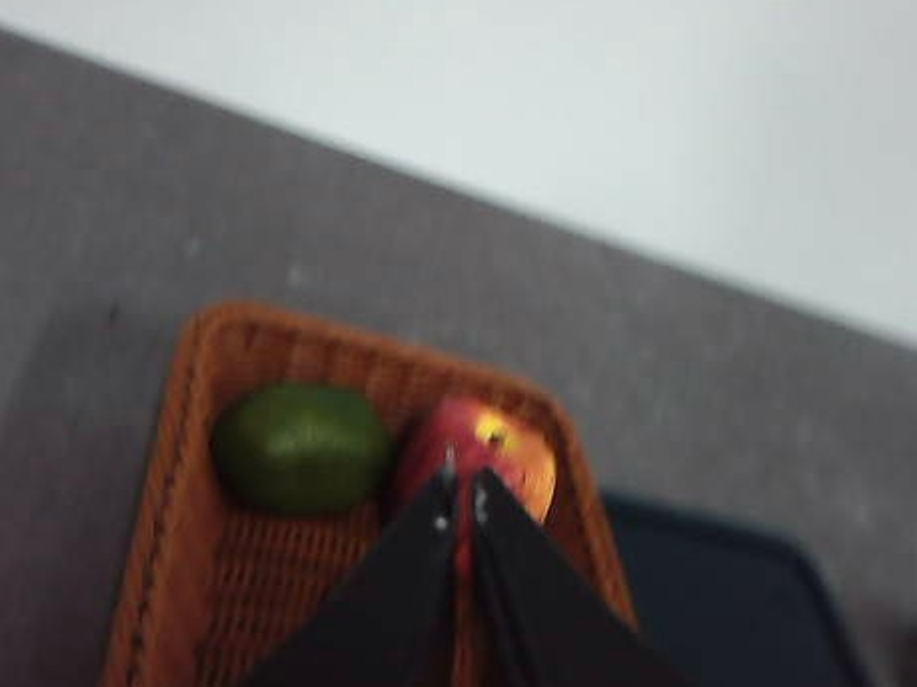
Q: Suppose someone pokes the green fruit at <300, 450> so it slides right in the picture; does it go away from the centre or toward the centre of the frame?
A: Toward the centre
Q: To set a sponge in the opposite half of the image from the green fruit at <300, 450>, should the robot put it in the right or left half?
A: Right
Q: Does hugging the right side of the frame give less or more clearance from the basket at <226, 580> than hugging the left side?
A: More
